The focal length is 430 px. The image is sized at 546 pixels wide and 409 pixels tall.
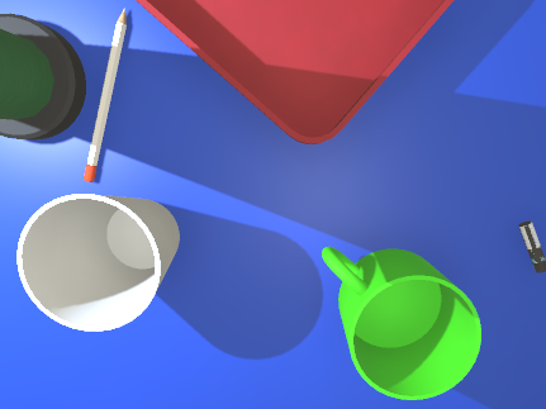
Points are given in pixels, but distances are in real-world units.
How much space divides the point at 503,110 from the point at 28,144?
384 millimetres

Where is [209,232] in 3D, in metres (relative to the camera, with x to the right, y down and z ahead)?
(-0.052, 0.024, 0.367)

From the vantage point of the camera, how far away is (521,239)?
35.2 centimetres

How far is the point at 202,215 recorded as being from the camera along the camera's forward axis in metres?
0.366

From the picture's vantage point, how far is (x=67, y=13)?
35.2cm

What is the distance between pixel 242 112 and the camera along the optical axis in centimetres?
35.3

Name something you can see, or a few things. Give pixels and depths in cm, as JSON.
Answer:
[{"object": "battery", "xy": [533, 247], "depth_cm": 34.2}, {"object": "pencil", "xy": [105, 98], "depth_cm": 35.1}, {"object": "tray", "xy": [290, 8], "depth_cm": 33.9}, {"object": "mug", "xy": [404, 323], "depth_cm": 36.2}, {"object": "cup", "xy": [96, 258], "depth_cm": 34.9}]

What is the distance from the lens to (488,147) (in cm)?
34.5

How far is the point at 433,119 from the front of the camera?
13.57 inches

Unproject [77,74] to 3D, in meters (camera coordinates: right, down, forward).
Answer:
(-0.147, -0.098, 0.346)

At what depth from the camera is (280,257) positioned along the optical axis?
0.366 m

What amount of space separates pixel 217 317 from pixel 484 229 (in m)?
0.240

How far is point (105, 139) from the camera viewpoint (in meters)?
0.363
